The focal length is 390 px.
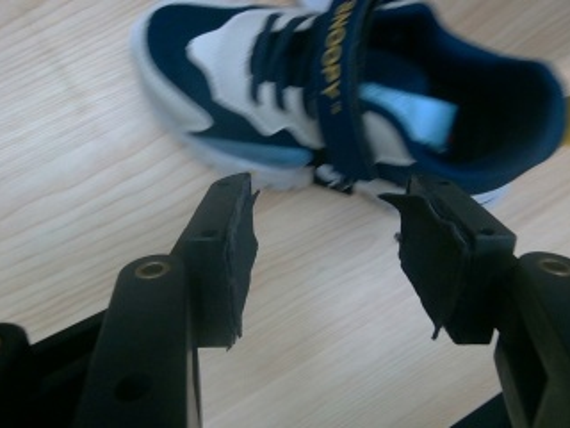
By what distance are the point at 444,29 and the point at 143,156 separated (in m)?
0.17

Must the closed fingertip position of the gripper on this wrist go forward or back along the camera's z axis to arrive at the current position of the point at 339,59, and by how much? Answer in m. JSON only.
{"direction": "forward", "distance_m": 0.044}

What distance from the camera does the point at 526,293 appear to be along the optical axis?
68 mm

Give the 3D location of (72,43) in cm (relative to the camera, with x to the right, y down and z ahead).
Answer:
(-12.7, -10.2, 23.6)

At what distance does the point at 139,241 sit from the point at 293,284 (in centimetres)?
9.4

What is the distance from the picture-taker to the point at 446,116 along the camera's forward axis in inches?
6.86

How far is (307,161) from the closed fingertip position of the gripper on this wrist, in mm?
94

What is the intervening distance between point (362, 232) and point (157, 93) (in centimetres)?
14.1

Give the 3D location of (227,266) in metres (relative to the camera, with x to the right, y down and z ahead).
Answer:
(-0.012, 0.011, 0.081)

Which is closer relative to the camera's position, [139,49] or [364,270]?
[139,49]

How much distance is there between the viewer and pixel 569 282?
0.07 meters

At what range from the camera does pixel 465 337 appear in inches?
3.29

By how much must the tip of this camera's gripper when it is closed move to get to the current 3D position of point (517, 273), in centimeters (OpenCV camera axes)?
(3.5, 1.6, -3.5)

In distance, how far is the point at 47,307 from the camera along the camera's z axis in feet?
0.74

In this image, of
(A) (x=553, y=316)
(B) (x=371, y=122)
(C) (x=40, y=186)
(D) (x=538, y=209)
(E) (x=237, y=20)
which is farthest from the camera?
(D) (x=538, y=209)

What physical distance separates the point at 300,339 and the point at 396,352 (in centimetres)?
6.1

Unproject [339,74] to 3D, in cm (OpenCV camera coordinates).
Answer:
(2.1, -5.5, 15.1)

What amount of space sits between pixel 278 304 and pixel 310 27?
152 millimetres

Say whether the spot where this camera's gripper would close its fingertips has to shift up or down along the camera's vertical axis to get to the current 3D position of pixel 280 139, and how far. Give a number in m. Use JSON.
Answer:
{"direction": "up", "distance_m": 0.032}

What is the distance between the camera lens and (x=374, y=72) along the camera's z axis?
6.88 inches

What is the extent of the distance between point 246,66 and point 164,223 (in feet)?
0.34

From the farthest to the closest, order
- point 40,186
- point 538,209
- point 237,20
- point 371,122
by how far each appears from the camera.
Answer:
point 538,209, point 40,186, point 237,20, point 371,122

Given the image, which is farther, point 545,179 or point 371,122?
point 545,179

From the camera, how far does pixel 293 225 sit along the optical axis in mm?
238

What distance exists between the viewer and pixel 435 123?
17.6 cm

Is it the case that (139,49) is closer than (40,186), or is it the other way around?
(139,49)

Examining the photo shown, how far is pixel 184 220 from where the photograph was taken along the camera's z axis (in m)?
0.23
